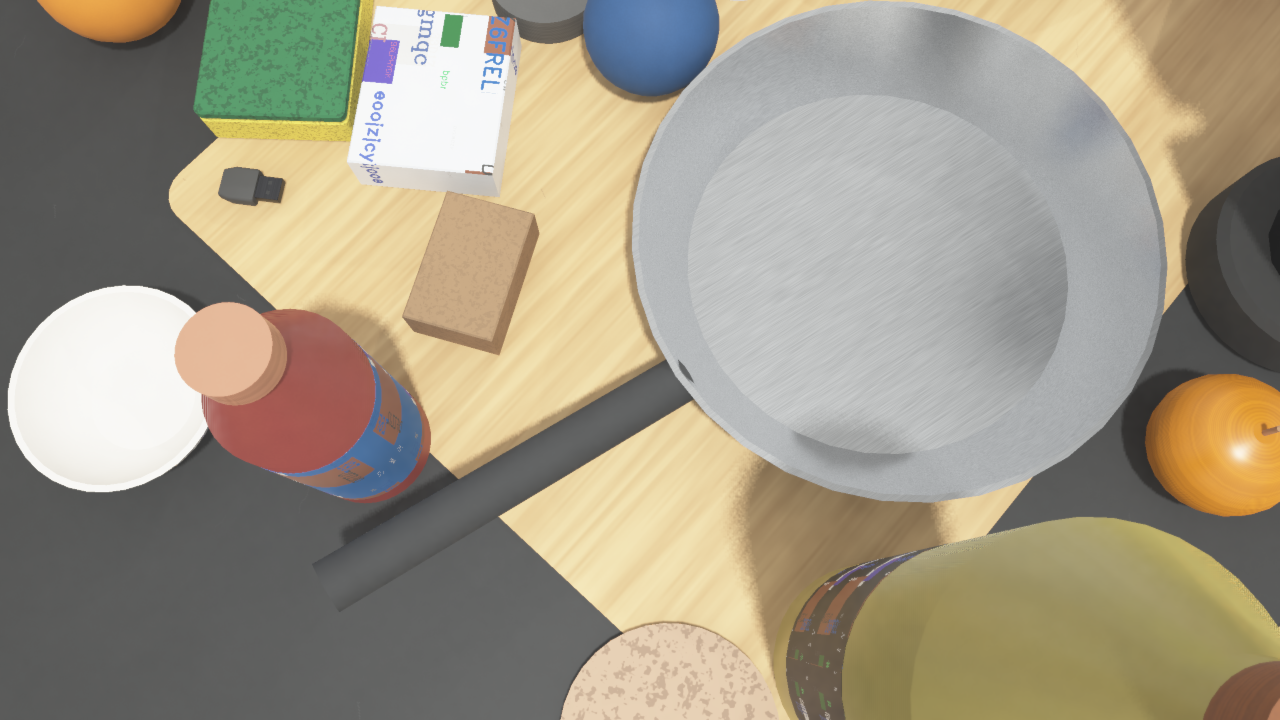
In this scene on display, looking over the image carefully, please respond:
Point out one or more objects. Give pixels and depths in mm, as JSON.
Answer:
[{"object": "box", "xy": [436, 101], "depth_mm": 482}, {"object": "bowl", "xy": [106, 391], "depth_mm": 471}]

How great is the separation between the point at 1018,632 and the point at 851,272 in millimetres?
301

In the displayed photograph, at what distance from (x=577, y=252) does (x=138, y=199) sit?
224mm

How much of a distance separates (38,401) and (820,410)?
1.184ft

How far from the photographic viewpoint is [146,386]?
0.471 meters

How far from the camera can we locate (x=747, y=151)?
500mm

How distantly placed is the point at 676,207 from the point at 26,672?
363mm

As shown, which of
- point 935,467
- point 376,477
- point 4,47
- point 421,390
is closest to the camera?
point 376,477

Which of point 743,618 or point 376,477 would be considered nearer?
point 376,477

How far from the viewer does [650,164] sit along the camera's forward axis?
45.4 centimetres

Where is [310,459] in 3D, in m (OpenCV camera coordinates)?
(-0.116, 0.035, 0.347)

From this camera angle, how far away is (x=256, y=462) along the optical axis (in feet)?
1.132

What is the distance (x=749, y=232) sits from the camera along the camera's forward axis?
19.25 inches

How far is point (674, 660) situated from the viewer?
43.9 centimetres

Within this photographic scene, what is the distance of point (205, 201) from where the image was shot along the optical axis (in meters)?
0.498

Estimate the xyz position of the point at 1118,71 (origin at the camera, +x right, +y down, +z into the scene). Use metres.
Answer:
(0.249, -0.150, 0.515)

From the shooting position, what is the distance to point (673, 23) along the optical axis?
0.454 meters

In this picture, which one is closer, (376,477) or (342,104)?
(376,477)
